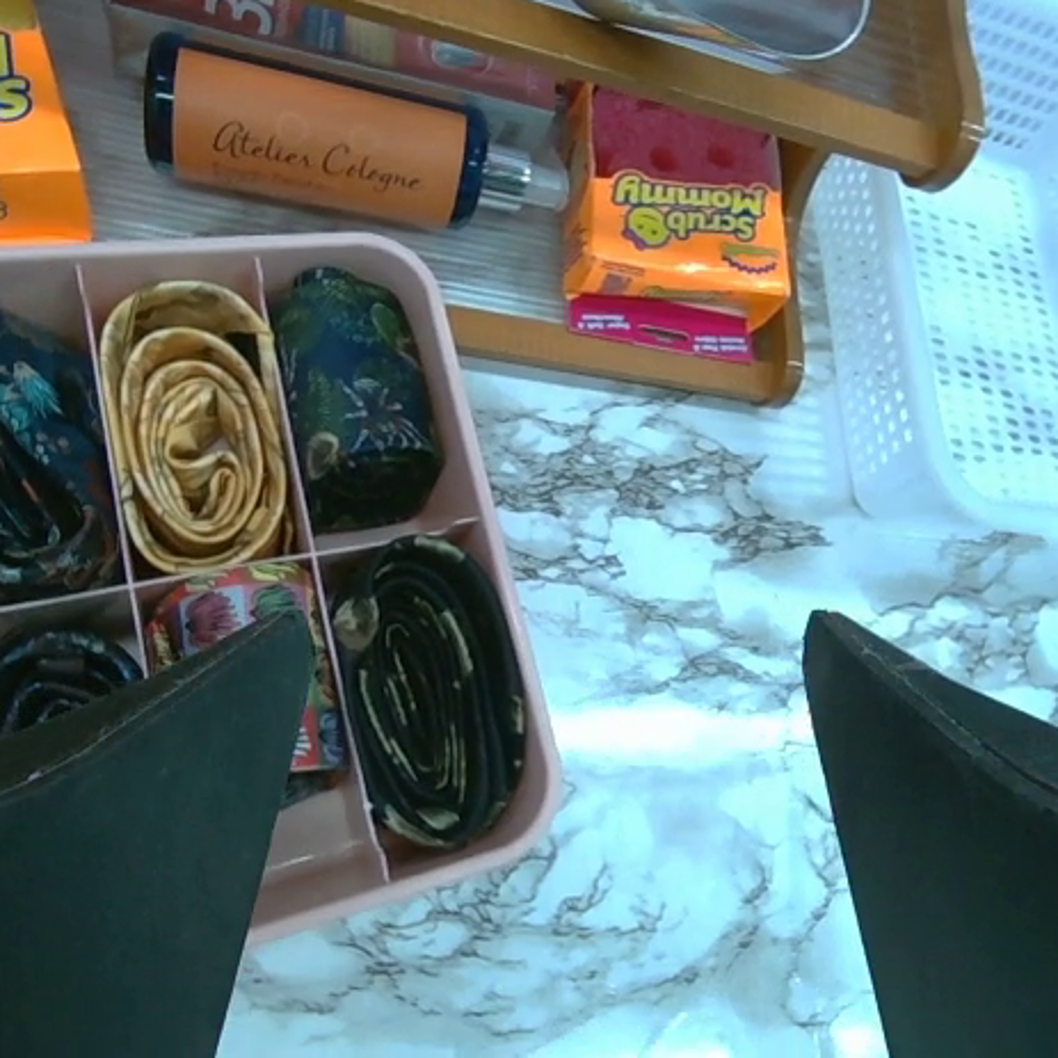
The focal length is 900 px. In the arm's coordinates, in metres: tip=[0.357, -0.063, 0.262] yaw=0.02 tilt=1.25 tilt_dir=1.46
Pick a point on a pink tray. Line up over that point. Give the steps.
Pink tray: at (332, 869)
Going straight down, the gripper lands at: (387, 745)
Offset right in the image ≈ -0.012 m
Offset up in the image ≈ -0.041 m
Image right, in the arm's axes = (cos(yaw), sin(yaw)) = (cos(0.02), sin(0.02)) = (1.000, 0.020)
Image up, in the arm's axes = (-sin(yaw), cos(yaw)) = (-0.020, 1.000)
Move = offset right × image right + offset up × image up = -0.012 × (1.000, 0.020) + (-0.041) × (-0.020, 1.000) = (-0.011, -0.041) m
Target = tip + move = (0.357, -0.063) + (-0.011, -0.041) = (0.346, -0.104) m
Distance to move = √((-0.011)² + (-0.041)²) = 0.042 m
Lined up before moving (within 0.02 m)? 0.042 ≥ 0.02, so no
